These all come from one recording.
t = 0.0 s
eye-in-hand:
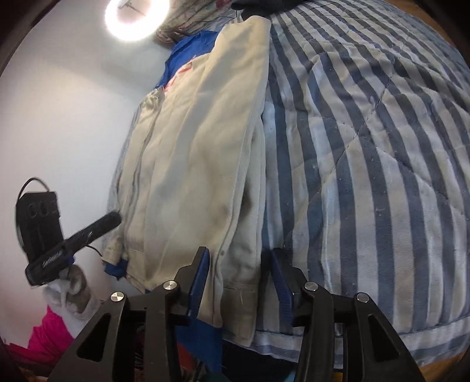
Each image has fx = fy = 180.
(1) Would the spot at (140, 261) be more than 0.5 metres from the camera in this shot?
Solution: No
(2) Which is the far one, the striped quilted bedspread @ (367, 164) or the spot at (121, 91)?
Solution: The spot at (121, 91)
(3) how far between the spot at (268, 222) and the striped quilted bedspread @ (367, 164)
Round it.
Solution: 0.08 metres
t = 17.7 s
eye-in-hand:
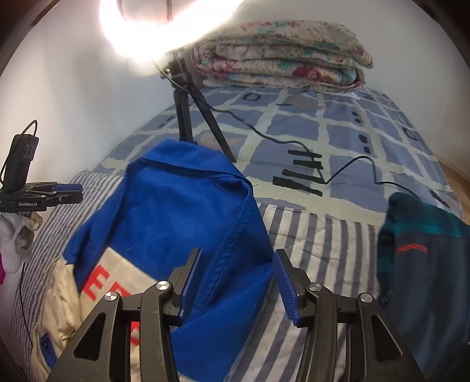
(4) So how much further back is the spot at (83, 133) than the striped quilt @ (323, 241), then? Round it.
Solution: 0.19 metres
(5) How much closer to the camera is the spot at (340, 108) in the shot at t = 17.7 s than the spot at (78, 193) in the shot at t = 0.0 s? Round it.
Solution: 0.10 metres
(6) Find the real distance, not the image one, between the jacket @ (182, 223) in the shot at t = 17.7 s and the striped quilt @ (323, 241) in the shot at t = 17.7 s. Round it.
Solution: 0.17 metres
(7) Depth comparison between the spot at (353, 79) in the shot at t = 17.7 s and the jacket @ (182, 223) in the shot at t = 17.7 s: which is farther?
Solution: The spot at (353, 79) in the shot at t = 17.7 s
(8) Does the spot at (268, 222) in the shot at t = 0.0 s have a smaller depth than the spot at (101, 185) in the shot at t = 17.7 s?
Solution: Yes
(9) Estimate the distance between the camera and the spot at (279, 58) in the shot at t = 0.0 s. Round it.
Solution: 0.17 metres
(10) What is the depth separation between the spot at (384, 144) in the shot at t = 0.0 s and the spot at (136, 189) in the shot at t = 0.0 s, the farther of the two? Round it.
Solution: 0.23 metres
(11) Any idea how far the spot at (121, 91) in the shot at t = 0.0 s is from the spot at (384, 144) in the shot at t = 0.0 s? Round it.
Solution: 1.07 metres
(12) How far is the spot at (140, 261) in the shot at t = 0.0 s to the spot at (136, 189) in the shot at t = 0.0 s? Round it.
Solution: 0.14 metres
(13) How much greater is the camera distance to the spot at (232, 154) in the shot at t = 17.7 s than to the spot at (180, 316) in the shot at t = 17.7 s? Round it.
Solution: 0.27 metres
